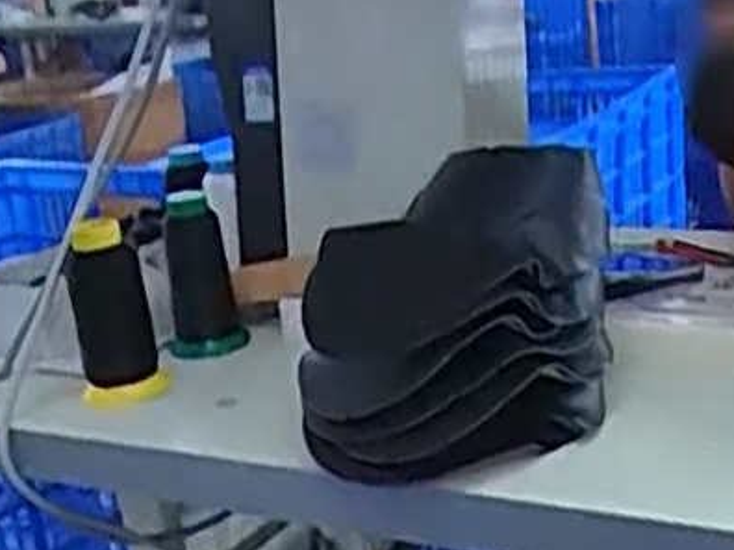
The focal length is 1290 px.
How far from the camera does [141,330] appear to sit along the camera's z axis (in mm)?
939

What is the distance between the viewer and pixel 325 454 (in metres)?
0.745

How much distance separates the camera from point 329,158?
104.7 cm

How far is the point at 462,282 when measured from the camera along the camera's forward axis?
834 mm

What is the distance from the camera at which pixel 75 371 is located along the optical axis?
3.030 ft

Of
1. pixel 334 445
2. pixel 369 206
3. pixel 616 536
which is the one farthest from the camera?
pixel 369 206

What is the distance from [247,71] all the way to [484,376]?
1.324 ft

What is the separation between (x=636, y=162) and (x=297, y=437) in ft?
4.157

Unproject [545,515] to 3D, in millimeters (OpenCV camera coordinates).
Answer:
(94, 127, 674)

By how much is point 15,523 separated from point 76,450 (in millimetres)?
387

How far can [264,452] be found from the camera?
763 millimetres

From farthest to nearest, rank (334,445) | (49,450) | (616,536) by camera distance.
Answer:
(49,450)
(334,445)
(616,536)

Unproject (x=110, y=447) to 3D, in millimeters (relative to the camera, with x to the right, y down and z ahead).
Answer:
(-169, 114, 862)

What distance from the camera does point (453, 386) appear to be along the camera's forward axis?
78.8 centimetres

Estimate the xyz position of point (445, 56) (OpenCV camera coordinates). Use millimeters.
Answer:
(60, -167, 985)

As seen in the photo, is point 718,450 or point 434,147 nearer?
point 718,450

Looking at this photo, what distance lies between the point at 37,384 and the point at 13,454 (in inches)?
2.44

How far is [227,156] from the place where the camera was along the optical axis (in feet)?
3.692

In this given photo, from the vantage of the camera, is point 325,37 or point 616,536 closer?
point 616,536

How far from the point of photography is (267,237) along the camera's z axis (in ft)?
3.540

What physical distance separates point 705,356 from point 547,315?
0.114 metres

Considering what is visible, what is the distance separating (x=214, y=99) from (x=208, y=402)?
345 millimetres

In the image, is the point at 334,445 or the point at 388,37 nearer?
the point at 334,445
